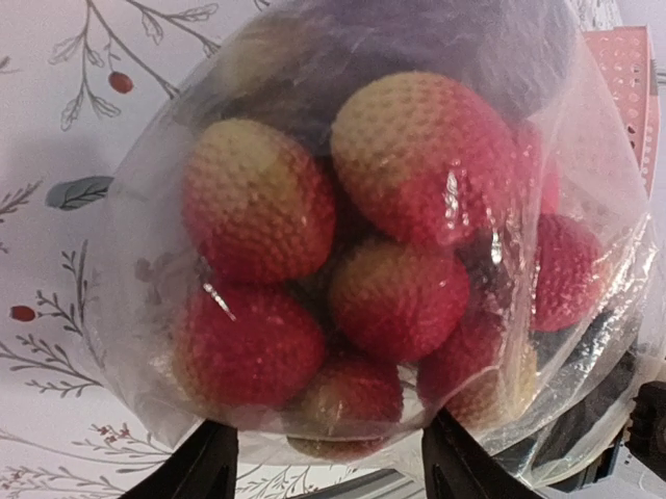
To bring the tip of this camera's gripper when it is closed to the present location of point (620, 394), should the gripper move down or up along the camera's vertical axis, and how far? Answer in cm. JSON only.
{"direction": "down", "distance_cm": 2.9}

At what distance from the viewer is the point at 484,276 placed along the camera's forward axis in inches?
2.89

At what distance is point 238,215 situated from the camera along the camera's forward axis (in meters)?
0.066

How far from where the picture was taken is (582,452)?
132 mm

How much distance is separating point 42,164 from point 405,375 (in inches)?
4.46

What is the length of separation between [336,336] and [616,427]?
0.590 feet

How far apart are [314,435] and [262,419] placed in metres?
0.014

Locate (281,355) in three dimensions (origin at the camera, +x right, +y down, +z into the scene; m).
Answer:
(-0.010, 0.023, 0.071)

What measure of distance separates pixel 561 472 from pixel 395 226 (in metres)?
0.174

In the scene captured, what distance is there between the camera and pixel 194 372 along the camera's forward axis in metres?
0.071

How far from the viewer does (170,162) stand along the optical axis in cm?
9.7

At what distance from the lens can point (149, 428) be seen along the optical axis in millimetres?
116

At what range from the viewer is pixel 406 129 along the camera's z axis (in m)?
0.064

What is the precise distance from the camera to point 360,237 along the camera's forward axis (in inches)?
2.82

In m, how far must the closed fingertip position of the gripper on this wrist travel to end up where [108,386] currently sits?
0.080

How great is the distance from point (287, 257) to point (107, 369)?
8.7 cm

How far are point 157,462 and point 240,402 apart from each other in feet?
0.311

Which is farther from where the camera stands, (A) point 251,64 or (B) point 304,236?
(A) point 251,64

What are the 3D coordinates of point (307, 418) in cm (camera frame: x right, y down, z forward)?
(-0.5, 4.1, 7.7)

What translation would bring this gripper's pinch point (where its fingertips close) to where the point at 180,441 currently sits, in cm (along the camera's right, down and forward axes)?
(-6.2, 3.0, 2.9)

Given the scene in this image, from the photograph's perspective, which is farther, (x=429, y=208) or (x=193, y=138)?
(x=193, y=138)

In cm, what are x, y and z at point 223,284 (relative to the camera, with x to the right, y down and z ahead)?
(-2.2, 0.8, 7.1)

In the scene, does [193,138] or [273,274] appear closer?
[273,274]

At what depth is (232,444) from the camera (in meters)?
0.089

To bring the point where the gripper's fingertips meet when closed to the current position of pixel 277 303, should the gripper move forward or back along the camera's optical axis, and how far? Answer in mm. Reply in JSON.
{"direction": "back", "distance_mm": 22}
